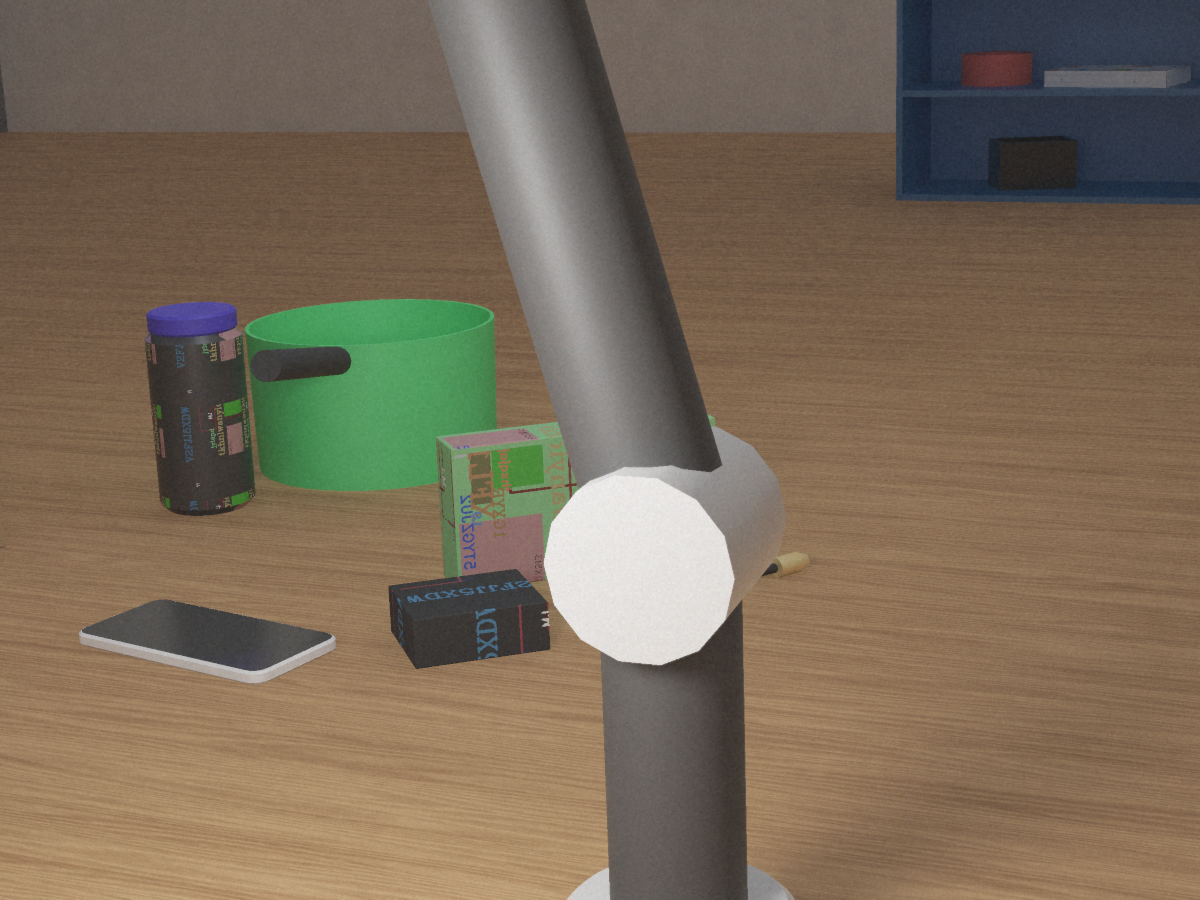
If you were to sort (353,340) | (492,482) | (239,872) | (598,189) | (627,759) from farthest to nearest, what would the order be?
(353,340)
(492,482)
(239,872)
(627,759)
(598,189)

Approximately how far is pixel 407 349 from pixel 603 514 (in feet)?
2.646

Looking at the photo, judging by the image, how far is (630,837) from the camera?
2.389 feet

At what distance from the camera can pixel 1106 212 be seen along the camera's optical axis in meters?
2.837

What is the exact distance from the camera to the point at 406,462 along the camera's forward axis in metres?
1.492

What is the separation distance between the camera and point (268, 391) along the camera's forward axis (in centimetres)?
150.6

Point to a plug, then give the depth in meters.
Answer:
[787,564], 1.247 meters

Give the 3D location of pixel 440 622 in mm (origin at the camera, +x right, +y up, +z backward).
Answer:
(-92, -99, -1111)

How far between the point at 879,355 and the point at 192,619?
0.918m

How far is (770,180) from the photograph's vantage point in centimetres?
337.4

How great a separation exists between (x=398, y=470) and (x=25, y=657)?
0.400 meters

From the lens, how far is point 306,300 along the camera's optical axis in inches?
92.31

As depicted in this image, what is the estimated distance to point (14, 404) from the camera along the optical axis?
183.7 centimetres

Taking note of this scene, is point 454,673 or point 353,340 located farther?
point 353,340

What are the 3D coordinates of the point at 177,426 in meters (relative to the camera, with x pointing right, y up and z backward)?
(-0.310, 0.017, -1.419)

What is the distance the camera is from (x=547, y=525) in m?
1.254

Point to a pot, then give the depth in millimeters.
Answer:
[368,390], 1471 millimeters

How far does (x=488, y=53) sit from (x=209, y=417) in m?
0.800

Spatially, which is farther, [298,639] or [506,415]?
[506,415]
